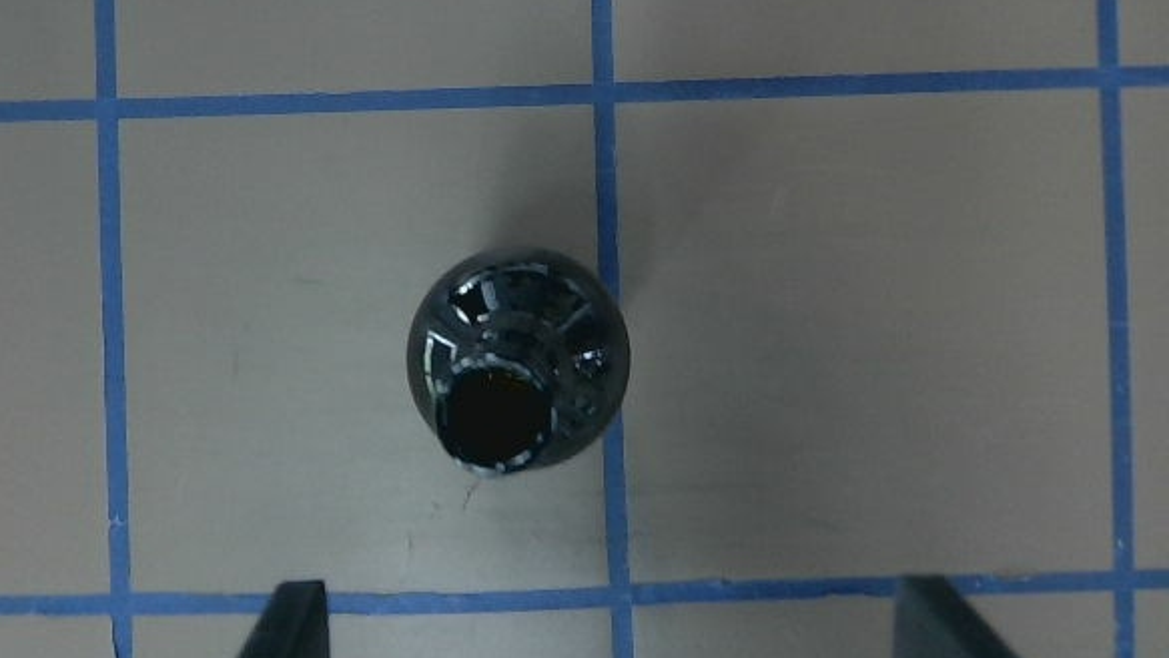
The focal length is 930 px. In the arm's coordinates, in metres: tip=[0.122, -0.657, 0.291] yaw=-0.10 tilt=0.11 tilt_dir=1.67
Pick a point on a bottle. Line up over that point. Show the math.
Bottle: pixel (502, 313)
Going straight down, the gripper lands at: (582, 447)
Error right in the picture ≈ -0.023 m
Error up in the picture ≈ 0.044 m
Picture right, in the arm's axes = (cos(yaw), sin(yaw)) = (cos(-0.10), sin(-0.10)) = (0.995, -0.100)
Picture up, in the arm's axes = (-sin(yaw), cos(yaw)) = (0.100, 0.995)
Move = error right * picture right + error up * picture up = -0.023 * (0.995, -0.100) + 0.044 * (0.100, 0.995) = (-0.018, 0.046) m
Goal = tip + move = (0.122, -0.657) + (-0.018, 0.046) = (0.104, -0.611) m
Distance to move = sqrt((-0.018)^2 + 0.046^2) = 0.049 m
Lined up already (within 0.02 m)? 0.049 >= 0.02, so no
